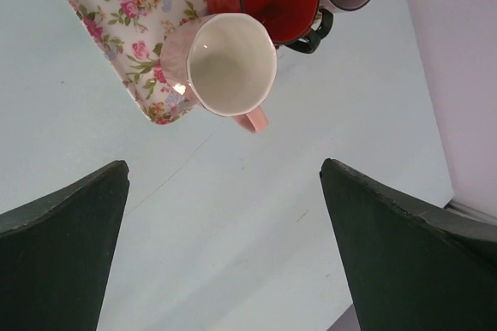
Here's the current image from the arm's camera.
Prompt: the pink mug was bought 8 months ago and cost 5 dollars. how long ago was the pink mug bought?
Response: 8 months ago

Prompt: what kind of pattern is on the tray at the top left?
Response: it has a floral pattern with pink flowers and green leaves.

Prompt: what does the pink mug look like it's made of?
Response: glazed ceramic

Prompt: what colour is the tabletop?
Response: the tabletop is white.

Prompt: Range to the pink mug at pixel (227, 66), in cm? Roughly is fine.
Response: 35 centimeters

